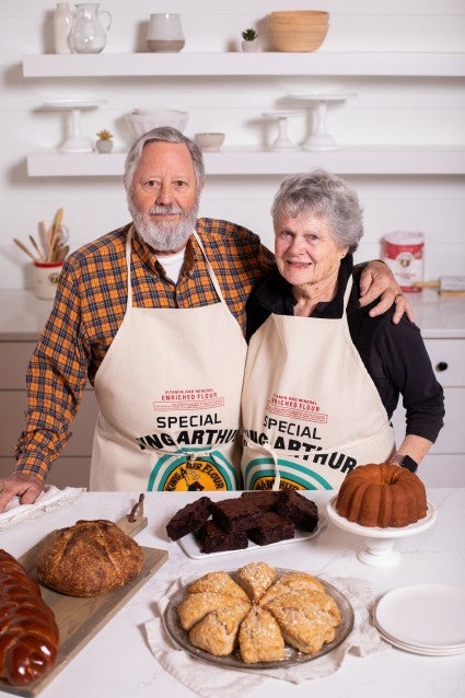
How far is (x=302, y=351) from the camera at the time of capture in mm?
2189

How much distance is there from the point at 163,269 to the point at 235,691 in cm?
120

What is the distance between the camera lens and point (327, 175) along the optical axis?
85.8 inches

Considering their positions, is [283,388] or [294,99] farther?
[294,99]

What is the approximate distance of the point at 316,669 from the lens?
1.32 meters

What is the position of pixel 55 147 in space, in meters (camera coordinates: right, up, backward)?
(-0.69, 0.79, -3.75)

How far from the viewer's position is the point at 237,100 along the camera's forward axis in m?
3.70

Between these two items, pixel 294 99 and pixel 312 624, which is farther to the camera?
pixel 294 99

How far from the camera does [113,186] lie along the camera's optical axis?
3.78m

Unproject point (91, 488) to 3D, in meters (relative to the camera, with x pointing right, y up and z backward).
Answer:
(-0.35, -0.34, -2.37)

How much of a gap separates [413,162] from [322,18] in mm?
615

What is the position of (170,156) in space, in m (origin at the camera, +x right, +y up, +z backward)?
(-0.14, 0.44, -2.23)

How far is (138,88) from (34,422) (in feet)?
6.23

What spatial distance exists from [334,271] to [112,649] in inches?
43.3

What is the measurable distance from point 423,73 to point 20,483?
231 centimetres

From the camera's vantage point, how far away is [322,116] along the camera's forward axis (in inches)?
142

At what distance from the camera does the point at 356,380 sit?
217cm

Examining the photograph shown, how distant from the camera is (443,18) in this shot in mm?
3629

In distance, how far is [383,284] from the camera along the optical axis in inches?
87.7

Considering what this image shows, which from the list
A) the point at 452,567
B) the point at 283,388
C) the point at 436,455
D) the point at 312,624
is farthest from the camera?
the point at 436,455

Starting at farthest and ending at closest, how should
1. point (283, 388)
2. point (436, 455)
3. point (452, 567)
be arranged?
point (436, 455), point (283, 388), point (452, 567)

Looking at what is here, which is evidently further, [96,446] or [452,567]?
[96,446]

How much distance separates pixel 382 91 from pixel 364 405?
1915mm
